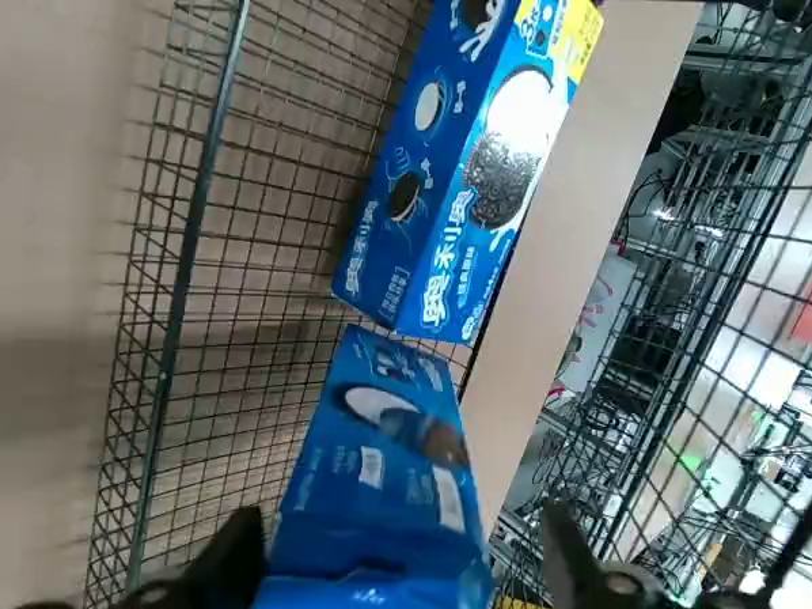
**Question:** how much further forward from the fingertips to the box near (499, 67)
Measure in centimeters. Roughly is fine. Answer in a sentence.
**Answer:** Along where the gripper points, the separation between its tips and the box near (499, 67) is 8 cm.

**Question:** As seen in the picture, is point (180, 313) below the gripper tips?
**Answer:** No.

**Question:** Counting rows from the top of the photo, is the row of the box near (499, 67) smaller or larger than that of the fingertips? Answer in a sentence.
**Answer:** The row number is smaller for the box near (499, 67).

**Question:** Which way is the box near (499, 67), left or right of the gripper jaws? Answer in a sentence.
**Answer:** Relative to my fingers, the box near (499, 67) is on my right.

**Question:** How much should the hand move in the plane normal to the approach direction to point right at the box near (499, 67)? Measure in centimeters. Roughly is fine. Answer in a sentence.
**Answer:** The sideways and vertical offset from the gripper's axis to the box near (499, 67) is 3 cm to the right and 15 cm up.

